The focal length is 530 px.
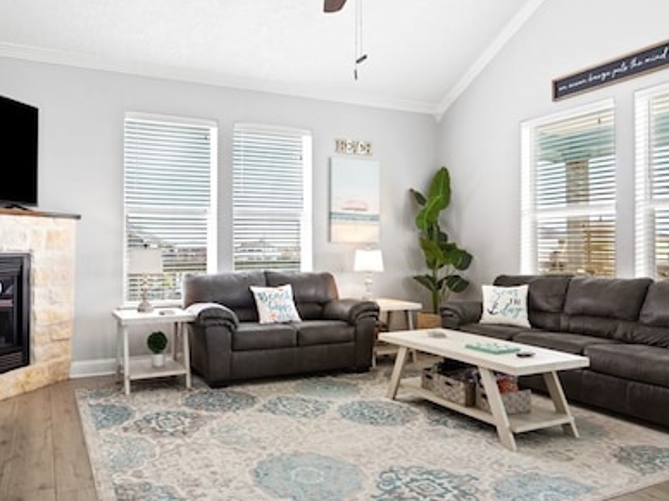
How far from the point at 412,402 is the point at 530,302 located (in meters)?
1.71

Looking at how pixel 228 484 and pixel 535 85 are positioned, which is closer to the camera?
pixel 228 484

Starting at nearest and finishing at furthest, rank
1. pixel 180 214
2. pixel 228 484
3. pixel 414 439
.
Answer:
pixel 228 484 → pixel 414 439 → pixel 180 214

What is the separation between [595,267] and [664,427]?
71.9 inches

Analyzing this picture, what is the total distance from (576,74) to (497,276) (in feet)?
6.84

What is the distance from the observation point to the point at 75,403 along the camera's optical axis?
3730 millimetres

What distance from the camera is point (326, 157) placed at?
5.88 metres

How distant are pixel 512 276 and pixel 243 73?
11.0 feet

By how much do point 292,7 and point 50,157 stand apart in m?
2.50

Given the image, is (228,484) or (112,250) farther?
(112,250)

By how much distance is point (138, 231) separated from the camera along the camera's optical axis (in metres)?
4.87

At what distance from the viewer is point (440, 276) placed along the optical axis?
6.54 meters

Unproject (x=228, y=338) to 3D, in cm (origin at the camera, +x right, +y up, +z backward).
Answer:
(-87, -71, -425)

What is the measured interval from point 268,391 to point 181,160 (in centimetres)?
239

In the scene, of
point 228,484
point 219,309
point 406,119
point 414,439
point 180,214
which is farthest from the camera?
point 406,119

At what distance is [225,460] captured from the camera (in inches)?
112

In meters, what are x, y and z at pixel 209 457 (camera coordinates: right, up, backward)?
(-0.69, -1.13, -2.87)

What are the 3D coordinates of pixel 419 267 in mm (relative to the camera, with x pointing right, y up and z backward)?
(977, -197, -6529)

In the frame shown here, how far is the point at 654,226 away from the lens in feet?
15.7

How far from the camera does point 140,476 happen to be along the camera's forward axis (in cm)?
259

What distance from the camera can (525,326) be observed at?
4905mm

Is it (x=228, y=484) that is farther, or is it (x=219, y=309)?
(x=219, y=309)

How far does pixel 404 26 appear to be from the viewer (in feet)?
16.8
